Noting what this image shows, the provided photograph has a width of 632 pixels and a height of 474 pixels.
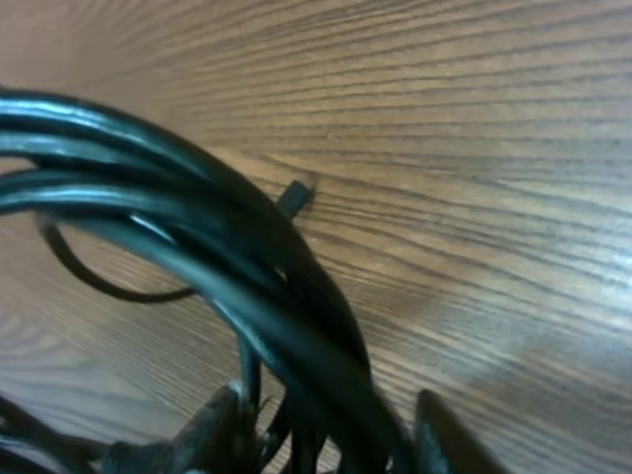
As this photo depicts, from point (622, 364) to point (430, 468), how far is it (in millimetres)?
136

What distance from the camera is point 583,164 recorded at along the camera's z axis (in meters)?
0.191

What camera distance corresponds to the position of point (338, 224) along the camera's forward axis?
0.256 m

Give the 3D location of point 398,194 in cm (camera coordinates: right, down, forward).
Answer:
(4.0, -2.1, 23.8)

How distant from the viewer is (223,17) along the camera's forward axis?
336 mm

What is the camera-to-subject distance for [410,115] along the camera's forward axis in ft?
0.790

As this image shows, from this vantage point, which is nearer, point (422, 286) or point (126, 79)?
point (422, 286)

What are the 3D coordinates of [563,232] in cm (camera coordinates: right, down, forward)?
(9.8, -0.2, 19.2)

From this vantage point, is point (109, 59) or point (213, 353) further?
point (109, 59)

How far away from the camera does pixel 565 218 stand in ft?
0.631

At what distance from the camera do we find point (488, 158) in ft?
0.704

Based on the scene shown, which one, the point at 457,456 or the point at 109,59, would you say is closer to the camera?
the point at 457,456

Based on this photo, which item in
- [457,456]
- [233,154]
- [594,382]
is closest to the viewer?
[457,456]

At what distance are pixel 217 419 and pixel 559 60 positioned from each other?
0.200 meters

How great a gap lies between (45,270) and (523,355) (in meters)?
0.380

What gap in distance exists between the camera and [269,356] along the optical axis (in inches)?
3.48

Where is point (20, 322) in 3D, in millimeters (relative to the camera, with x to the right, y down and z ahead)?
(-248, 72, 429)

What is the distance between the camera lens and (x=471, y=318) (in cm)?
20.9

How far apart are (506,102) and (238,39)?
0.610ft

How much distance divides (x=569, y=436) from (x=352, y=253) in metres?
0.121

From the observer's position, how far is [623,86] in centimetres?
18.7

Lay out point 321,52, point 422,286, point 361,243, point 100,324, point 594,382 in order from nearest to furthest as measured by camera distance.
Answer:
point 594,382, point 422,286, point 361,243, point 321,52, point 100,324

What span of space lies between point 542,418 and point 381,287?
87 mm
